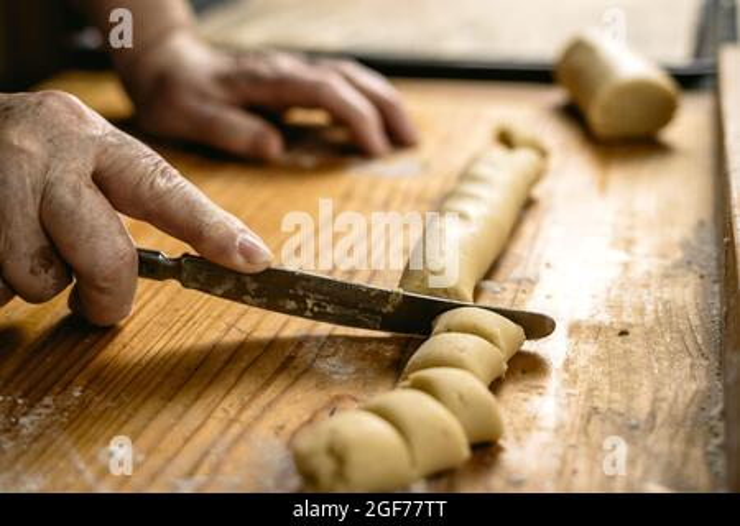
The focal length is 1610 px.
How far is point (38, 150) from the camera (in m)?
0.642
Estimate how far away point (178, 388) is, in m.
0.625
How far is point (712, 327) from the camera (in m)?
0.663
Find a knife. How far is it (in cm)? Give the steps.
Pixel: (323, 298)
Endpoints: (138, 268), (550, 331)
Span in the image = √((550 − 138)² + (331 − 268)²) = 417 px
Real span ≈ 16.7 cm
Depth = focal length × real span / span in the image = 1610 × 16.7 / 417 = 64.5 cm
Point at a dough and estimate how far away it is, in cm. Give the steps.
Pixel: (476, 222)
Endpoints: (430, 295), (527, 147)
Span in the image = √((527 − 430)² + (295 − 147)²) = 177 px
Real span ≈ 8.1 cm
Depth = focal length × real span / span in the image = 1610 × 8.1 / 177 = 73.7 cm
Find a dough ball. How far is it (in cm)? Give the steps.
Pixel: (352, 454)
Endpoints: (293, 449), (410, 459)
Span in the image = √((410 − 293)² + (459 − 449)²) = 117 px
Real span ≈ 4.0 cm
Depth = focal length × real span / span in the image = 1610 × 4.0 / 117 = 55.0 cm
